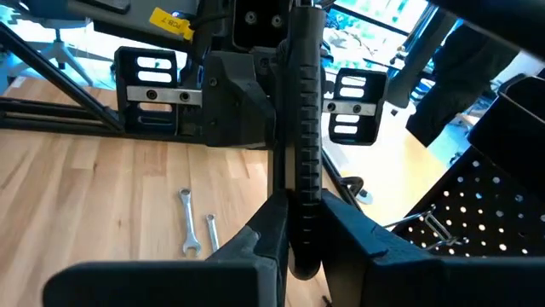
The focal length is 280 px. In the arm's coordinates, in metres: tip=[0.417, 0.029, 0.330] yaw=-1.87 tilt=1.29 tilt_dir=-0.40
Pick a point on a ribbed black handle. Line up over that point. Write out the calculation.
Ribbed black handle: at (306, 183)
Spot straight below the gripper: (304, 201)
Offset right in the image ≈ -0.006 m
Offset up in the image ≈ -0.006 m (measured in the arm's xy plane; from this camera angle, the point appears above the landing spot)
Image right, in the arm's axes = (cos(yaw), sin(yaw)) = (cos(-1.87), sin(-1.87)) = (-0.295, -0.956)
Image up, in the arm's axes = (-sin(yaw), cos(yaw)) = (0.956, -0.295)
Move = offset right × image right + offset up × image up = -0.006 × (-0.295, -0.956) + (-0.006) × (0.956, -0.295) = (-0.004, 0.008) m
New position = tip + move = (0.417, 0.029) + (-0.004, 0.008) = (0.413, 0.037) m
Distance to move = √((-0.004)² + 0.008²) = 0.009 m
Lined up before moving (within 0.02 m)? 0.009 < 0.02, so yes
